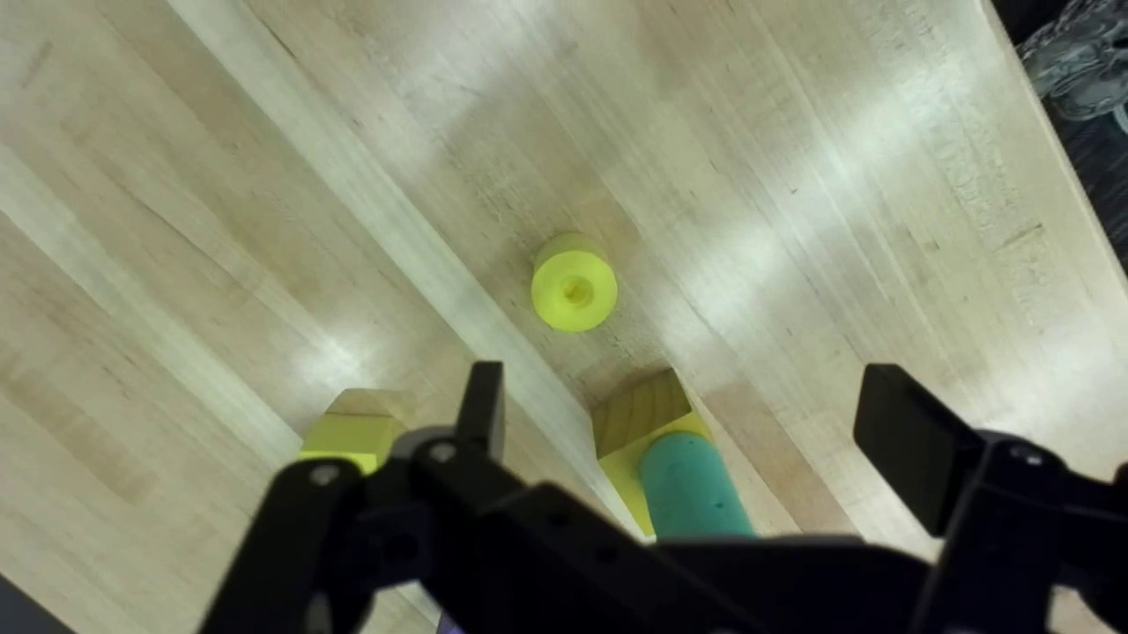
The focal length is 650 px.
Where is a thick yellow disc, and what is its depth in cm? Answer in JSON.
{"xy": [574, 276], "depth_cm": 28.4}
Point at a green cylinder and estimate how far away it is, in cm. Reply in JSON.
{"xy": [687, 485], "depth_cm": 25.8}
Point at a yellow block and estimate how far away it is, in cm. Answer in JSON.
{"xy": [648, 412], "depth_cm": 31.0}
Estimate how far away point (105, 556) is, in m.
0.370
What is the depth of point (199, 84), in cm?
28.9
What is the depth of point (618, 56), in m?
0.288
